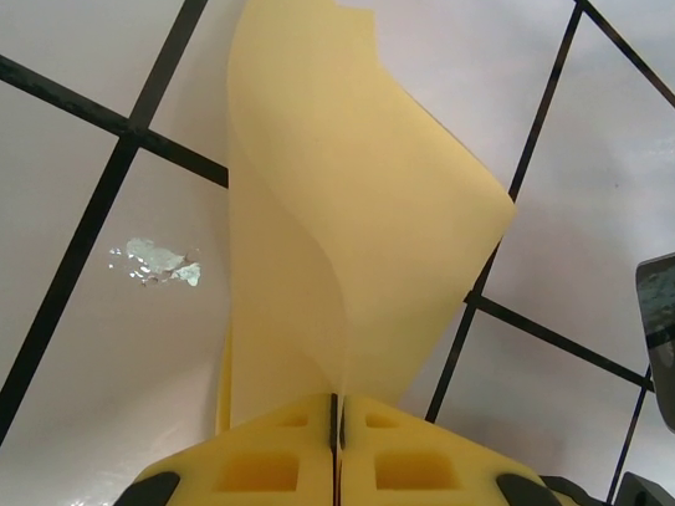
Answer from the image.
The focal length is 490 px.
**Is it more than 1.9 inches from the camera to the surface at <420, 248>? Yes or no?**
yes

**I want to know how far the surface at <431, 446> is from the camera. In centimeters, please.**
About 7.1 centimeters.

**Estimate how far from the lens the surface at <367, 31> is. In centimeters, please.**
It's 11.5 centimeters away.

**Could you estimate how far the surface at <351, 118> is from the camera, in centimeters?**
Around 10.4 centimeters.

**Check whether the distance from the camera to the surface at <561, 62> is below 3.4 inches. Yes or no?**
no

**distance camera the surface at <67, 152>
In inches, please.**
3.5 inches, roughly.

